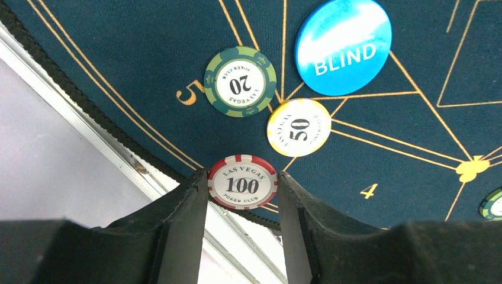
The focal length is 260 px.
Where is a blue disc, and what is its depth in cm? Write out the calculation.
Location: (344, 39)
Endpoints: (295, 47), (390, 47)
Size in pixels = 390 − 295 = 95 px
Physical size ≈ 5.0 cm
Depth = focal length × physical size ÷ size in pixels = 260 × 5.0 ÷ 95 = 13.7 cm
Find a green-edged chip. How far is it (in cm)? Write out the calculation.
Location: (239, 76)
Endpoints: (204, 81), (276, 81)
Size in pixels = 276 − 204 = 72 px
Physical size ≈ 3.9 cm
Depth = focal length × physical size ÷ size in pixels = 260 × 3.9 ÷ 72 = 14.1 cm
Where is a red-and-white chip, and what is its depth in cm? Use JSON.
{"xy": [243, 174], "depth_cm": 14.1}
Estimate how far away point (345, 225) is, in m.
0.071
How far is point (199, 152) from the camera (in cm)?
16.7
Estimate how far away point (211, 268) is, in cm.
24.0
